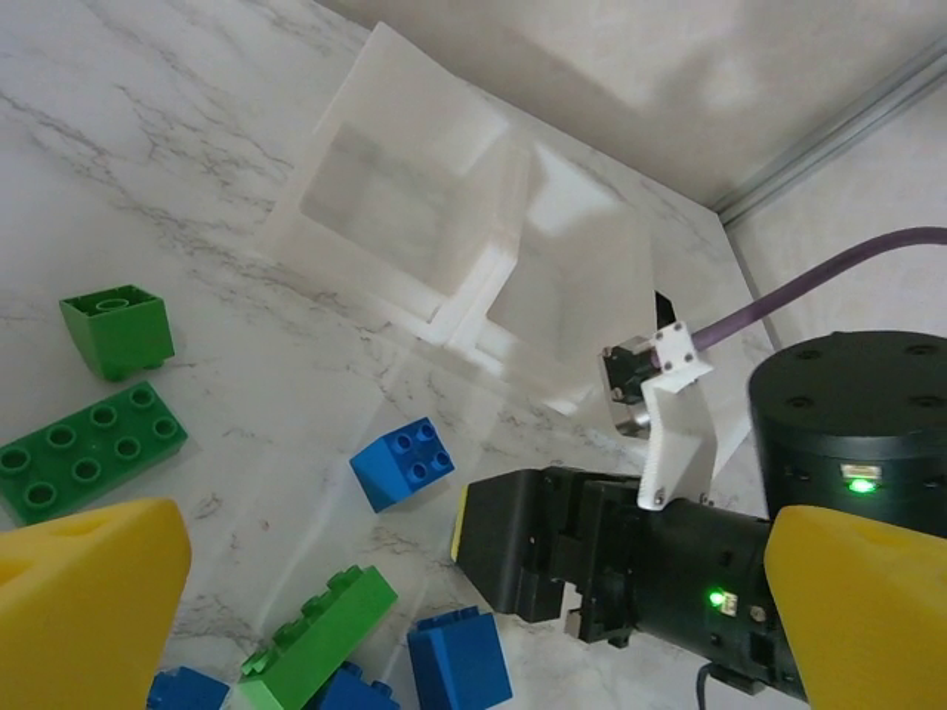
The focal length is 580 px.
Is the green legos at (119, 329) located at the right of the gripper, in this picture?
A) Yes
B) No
B

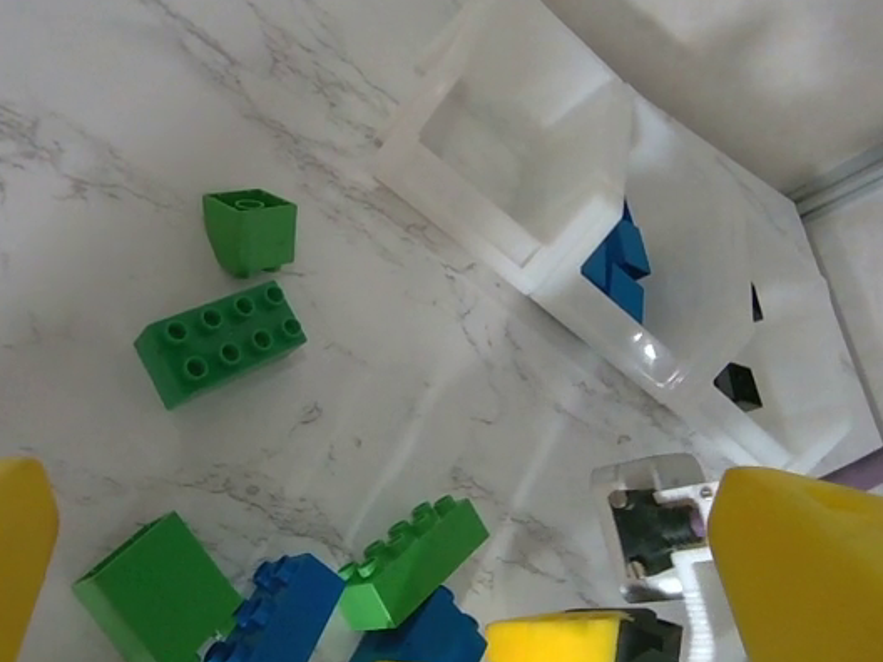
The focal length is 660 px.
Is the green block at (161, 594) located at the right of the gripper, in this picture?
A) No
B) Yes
A

